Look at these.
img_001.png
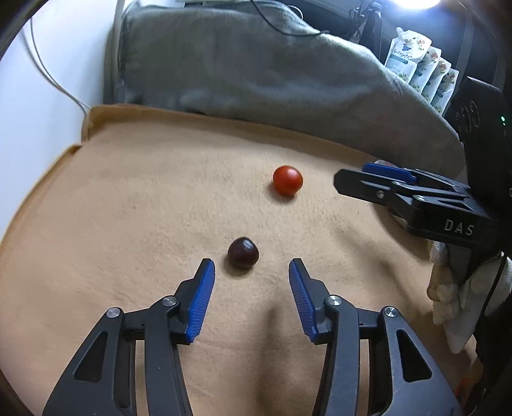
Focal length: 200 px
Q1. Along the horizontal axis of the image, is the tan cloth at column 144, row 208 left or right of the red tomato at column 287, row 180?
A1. left

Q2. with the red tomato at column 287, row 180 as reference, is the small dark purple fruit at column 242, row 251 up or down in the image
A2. down

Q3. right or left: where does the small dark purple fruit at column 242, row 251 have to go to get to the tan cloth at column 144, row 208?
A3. left

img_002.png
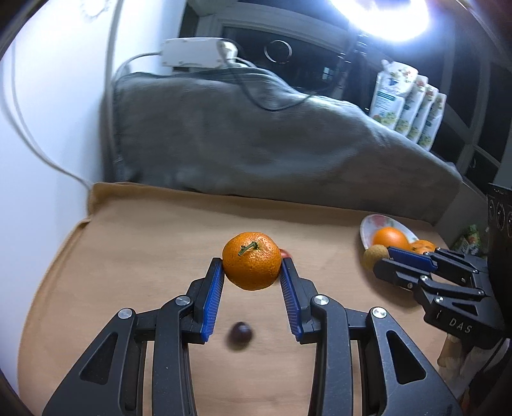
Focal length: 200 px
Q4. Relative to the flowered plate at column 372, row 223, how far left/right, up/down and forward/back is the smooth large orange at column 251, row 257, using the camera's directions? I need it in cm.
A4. left by 22.6; down by 0.5; back by 21.5

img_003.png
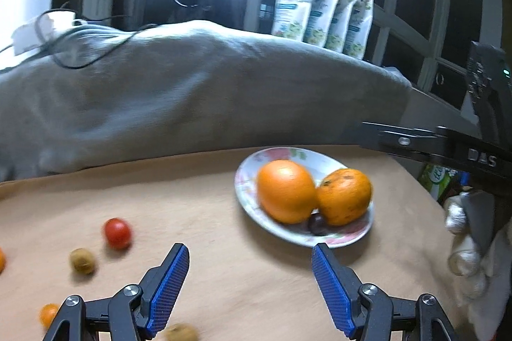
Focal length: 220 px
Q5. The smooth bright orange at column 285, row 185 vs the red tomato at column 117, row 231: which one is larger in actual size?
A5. smooth bright orange

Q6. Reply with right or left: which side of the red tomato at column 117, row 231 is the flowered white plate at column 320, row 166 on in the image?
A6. right

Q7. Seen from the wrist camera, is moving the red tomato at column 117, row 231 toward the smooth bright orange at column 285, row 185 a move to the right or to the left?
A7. right

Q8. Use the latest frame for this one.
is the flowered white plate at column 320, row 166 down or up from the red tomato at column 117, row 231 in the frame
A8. up

